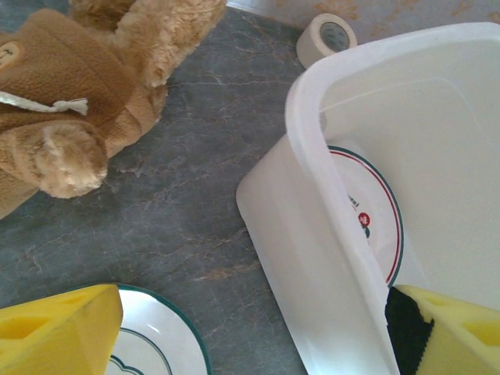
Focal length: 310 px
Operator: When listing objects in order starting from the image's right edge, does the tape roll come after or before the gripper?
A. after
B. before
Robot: B.
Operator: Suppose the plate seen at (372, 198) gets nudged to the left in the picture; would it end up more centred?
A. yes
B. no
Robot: A.
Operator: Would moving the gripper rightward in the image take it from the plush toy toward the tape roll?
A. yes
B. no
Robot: A.
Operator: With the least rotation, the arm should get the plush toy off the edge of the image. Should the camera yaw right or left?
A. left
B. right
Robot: B.
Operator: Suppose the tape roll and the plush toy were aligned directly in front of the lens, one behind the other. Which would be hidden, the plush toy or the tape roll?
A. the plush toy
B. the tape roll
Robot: B.
